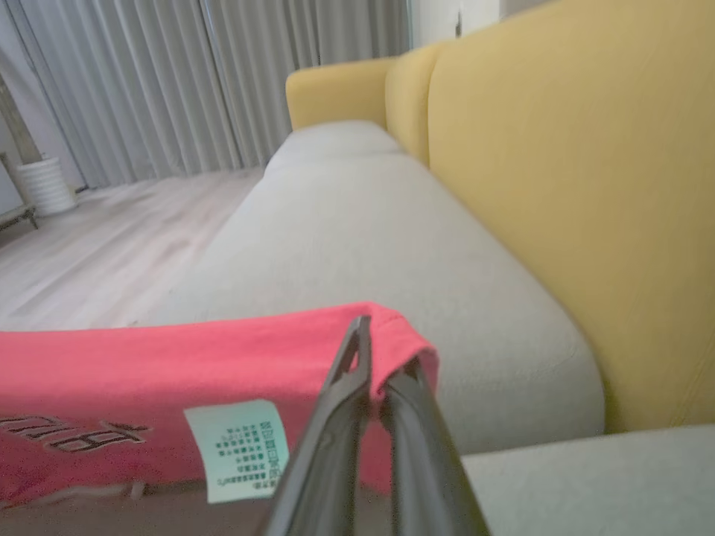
1. How far is the surface at (408, 69) to the surface at (309, 83)?
A. 181.5 centimeters B. 105.6 centimeters
B
2. The surface at (408, 69) or the surface at (589, 263): which one is farther away from the camera?
A. the surface at (589, 263) B. the surface at (408, 69)
B
3. How far into the scene is the surface at (309, 83), counting from the camera?
A. 156.9 centimeters B. 235.1 centimeters
B
